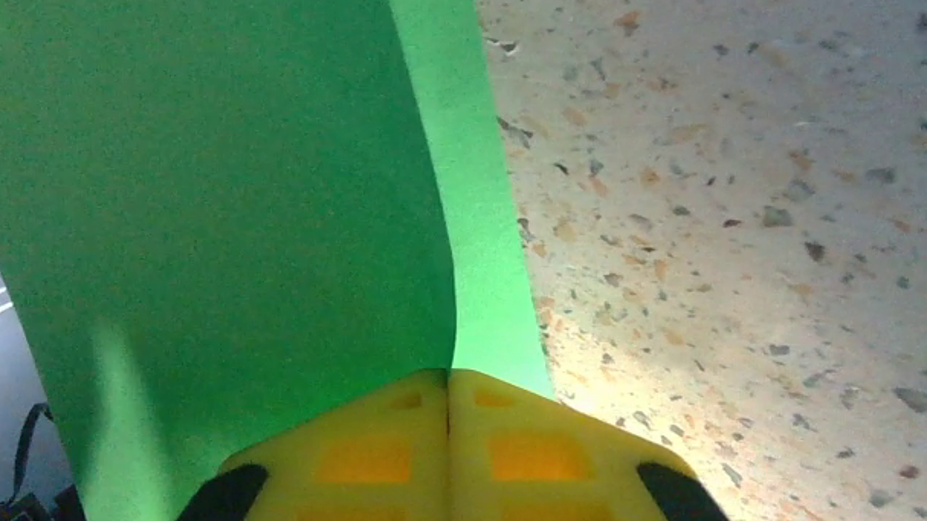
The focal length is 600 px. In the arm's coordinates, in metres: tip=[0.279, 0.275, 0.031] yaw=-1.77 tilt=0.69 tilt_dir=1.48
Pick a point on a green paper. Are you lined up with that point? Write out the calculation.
Green paper: at (208, 112)
Spot straight below the gripper: (521, 328)
Offset right in the picture ≈ -0.039 m
Offset up in the picture ≈ 0.041 m
Picture right, in the arm's axes = (cos(yaw), sin(yaw)) = (cos(-1.77), sin(-1.77)) = (-0.198, -0.980)
Picture up, in the arm's axes = (-sin(yaw), cos(yaw)) = (0.980, -0.198)
Move = offset right × picture right + offset up × picture up = -0.039 × (-0.198, -0.980) + 0.041 × (0.980, -0.198) = (0.048, 0.030) m
Goal = tip + move = (0.279, 0.275) + (0.048, 0.030) = (0.327, 0.305) m
Distance to move = √(0.048² + 0.030²) = 0.057 m
Lined up (within 0.02 m)? 0.057 ≥ 0.02, so no
